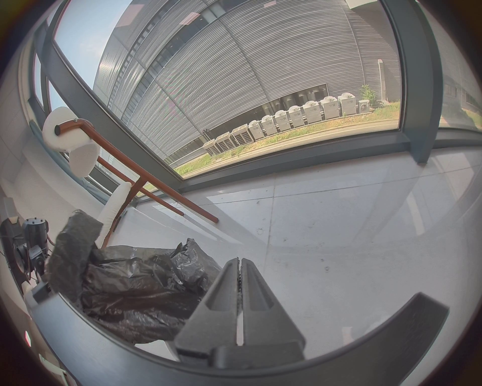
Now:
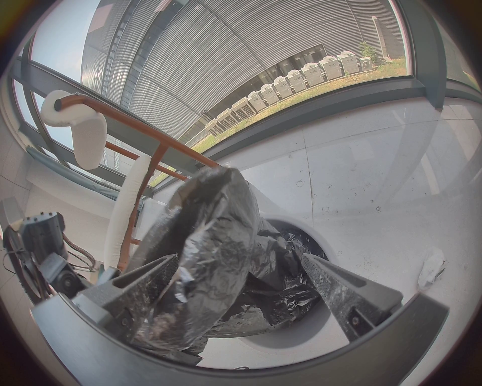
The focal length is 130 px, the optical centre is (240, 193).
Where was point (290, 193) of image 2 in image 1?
[250, 239]
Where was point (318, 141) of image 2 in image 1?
[286, 193]
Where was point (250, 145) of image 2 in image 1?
[228, 183]
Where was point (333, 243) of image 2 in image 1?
[277, 293]
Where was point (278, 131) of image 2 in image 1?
[254, 175]
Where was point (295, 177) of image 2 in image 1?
[257, 224]
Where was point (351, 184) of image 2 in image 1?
[305, 241]
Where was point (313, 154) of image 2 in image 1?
[278, 205]
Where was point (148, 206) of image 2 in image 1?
[131, 214]
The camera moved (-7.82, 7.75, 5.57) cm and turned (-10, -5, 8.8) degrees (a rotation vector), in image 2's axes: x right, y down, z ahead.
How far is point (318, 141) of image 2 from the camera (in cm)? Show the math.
In image 1: (286, 193)
Lens distortion: too large to triangulate
Depth ≈ 43.7 cm
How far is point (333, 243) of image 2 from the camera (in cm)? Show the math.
In image 1: (277, 293)
Lens distortion: too large to triangulate
Depth ≈ 30.5 cm
